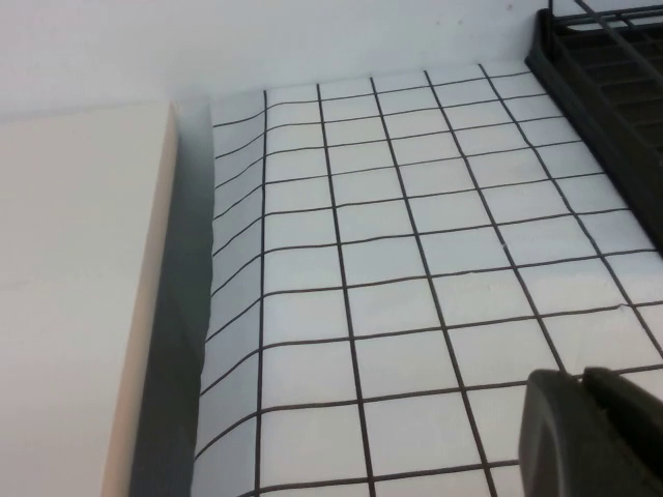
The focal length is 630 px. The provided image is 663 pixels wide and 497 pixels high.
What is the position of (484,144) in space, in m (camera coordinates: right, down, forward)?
(0.120, -0.088, 0.505)

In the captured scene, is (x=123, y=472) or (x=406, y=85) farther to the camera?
(x=406, y=85)

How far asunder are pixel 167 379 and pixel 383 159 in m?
0.24

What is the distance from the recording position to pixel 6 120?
597 mm

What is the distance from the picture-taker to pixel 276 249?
43.1 cm

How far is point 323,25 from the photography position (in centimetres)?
55.6

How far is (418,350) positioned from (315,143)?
0.759 ft

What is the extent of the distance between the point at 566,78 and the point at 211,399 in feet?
1.26

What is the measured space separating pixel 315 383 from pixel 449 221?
160 millimetres

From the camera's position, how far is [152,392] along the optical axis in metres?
0.46

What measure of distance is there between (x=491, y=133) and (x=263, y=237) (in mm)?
211

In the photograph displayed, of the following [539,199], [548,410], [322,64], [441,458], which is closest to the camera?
[548,410]

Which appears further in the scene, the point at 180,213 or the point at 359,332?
the point at 180,213

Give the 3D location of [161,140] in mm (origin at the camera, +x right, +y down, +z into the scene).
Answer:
(-150, -99, 549)

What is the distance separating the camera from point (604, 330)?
360 millimetres

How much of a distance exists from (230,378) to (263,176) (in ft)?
0.62

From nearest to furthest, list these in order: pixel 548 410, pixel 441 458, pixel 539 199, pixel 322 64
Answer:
pixel 548 410 < pixel 441 458 < pixel 539 199 < pixel 322 64

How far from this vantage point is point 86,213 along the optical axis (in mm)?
476

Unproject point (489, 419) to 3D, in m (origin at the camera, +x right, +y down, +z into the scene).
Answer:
(0.079, 0.085, 0.324)

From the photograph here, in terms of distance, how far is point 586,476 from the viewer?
0.260ft

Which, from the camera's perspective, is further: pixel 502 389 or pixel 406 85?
pixel 406 85

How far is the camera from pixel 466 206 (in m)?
0.45

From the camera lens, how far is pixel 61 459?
1.050ft
